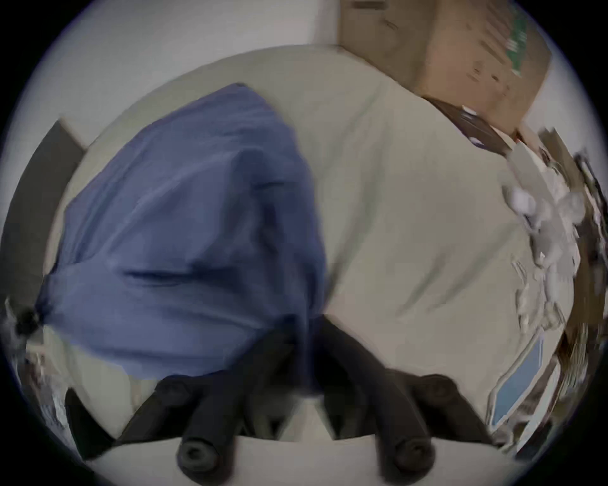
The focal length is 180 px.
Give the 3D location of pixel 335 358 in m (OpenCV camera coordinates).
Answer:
(0.013, 0.047, 0.063)

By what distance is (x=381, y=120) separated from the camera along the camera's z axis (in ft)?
0.536

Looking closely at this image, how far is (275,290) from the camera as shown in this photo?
0.433 ft

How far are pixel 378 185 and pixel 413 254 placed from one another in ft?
0.194

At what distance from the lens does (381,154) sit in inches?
5.59

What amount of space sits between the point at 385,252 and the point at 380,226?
0.019 meters

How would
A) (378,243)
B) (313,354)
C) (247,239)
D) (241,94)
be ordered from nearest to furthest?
1. (313,354)
2. (378,243)
3. (247,239)
4. (241,94)

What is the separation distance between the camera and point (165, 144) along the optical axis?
0.165 meters

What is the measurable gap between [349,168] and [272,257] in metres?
0.095

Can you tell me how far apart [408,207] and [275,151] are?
13.3cm

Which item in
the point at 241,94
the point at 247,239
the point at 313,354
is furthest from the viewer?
the point at 241,94

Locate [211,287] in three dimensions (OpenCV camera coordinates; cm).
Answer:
(-7.9, 3.7, 13.7)

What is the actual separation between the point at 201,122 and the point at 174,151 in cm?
5.1

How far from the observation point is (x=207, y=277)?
14.0 centimetres

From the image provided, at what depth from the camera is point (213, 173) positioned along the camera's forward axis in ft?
0.521

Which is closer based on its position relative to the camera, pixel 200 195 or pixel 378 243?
pixel 378 243

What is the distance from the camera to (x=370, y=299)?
110 millimetres

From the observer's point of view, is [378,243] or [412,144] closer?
[378,243]

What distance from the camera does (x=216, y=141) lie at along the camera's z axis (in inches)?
6.64

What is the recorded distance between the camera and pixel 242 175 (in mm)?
160

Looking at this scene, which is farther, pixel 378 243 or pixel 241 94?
pixel 241 94

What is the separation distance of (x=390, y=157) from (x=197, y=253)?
19.4 cm

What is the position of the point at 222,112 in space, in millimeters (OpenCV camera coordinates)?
(-105, -168, 175)
